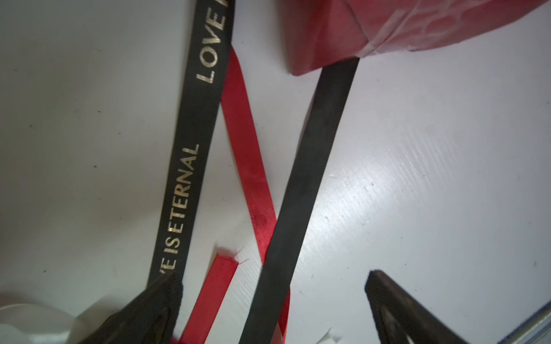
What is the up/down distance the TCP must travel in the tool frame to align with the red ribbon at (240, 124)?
Up 0.054 metres.
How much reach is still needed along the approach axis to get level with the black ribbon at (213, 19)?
0.092 metres.
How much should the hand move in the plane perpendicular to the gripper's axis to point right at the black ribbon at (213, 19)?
Left 0.041 metres, then up 0.115 metres.
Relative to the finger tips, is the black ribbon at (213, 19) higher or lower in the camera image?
Higher.
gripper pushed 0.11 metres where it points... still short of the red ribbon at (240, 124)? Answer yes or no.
No.
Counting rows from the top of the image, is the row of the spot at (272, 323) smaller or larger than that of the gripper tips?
Larger.
